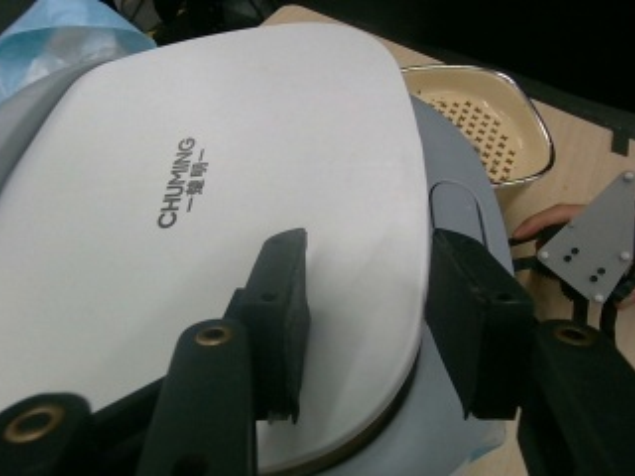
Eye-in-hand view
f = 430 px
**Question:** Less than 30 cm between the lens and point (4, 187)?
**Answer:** Yes.

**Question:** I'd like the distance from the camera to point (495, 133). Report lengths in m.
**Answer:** 0.395 m.

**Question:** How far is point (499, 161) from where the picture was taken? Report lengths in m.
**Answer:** 0.378 m.

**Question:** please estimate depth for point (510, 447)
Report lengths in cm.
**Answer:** 34.9 cm.

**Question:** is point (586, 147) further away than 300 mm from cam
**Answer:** Yes.

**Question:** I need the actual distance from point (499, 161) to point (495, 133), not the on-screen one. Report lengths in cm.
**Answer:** 3.4 cm.

